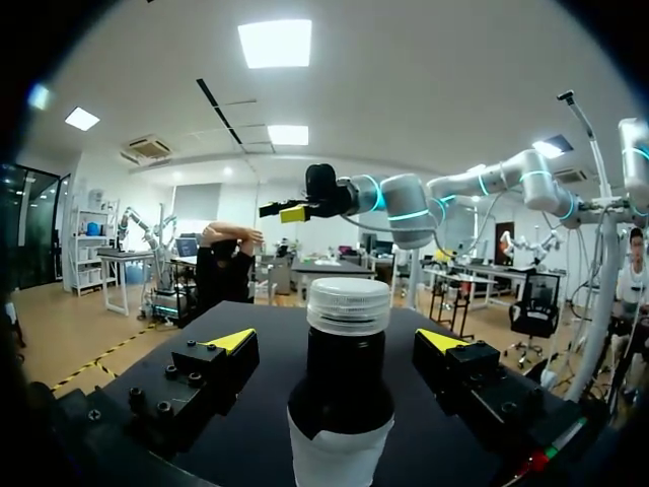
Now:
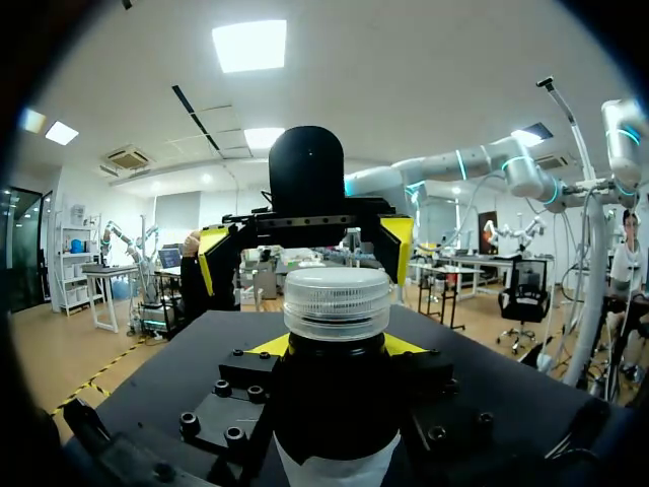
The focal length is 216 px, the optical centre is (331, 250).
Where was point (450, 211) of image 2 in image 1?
[468, 219]
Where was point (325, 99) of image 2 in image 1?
[349, 100]
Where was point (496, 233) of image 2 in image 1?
[512, 245]
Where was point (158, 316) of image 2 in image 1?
[171, 302]
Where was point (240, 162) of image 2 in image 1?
[262, 157]
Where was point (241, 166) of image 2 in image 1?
[263, 161]
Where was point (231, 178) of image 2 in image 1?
[253, 172]
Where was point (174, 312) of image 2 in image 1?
[187, 301]
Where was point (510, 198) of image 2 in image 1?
[527, 210]
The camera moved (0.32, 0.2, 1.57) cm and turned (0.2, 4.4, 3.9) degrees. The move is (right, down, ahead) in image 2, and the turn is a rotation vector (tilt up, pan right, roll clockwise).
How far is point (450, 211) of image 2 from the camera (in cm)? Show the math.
In image 1: (468, 219)
Lens distortion: too large to triangulate
Depth: about 427.2 cm
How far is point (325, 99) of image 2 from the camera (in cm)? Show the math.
In image 1: (349, 100)
Lens distortion: too large to triangulate
Depth: about 169.5 cm
